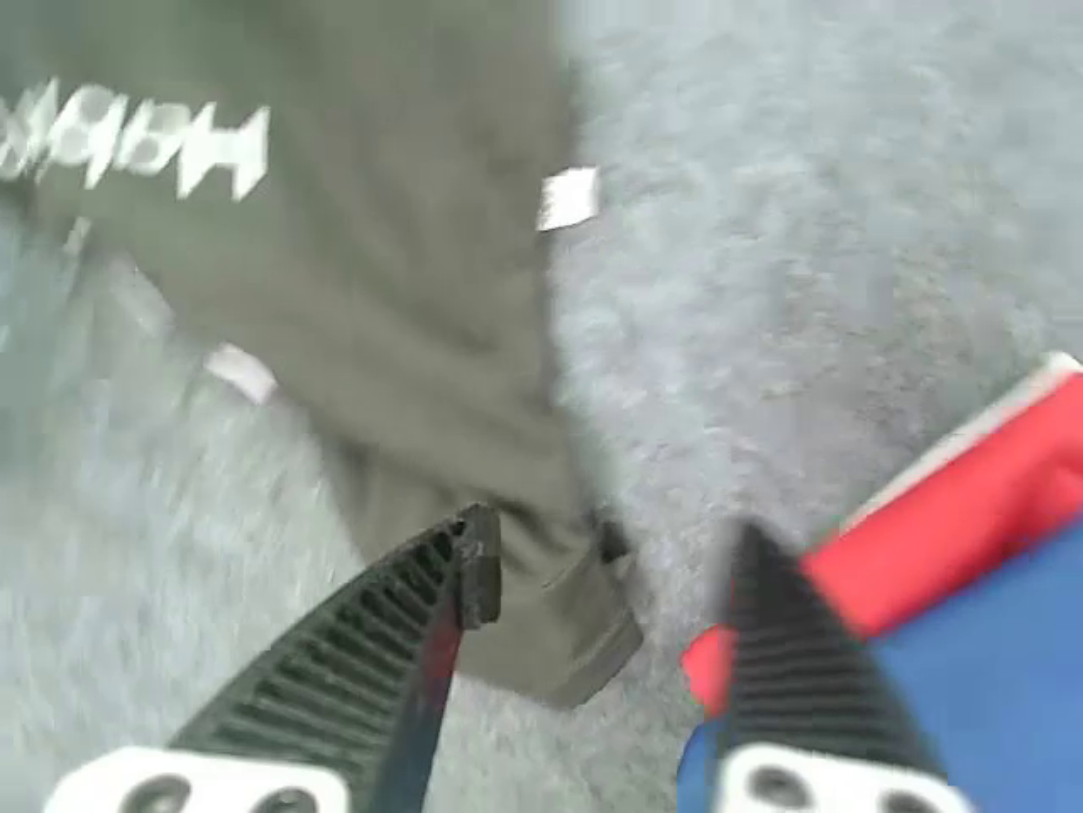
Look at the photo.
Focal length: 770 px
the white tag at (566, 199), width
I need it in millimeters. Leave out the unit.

18

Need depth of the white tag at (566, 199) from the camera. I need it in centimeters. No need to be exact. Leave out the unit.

24

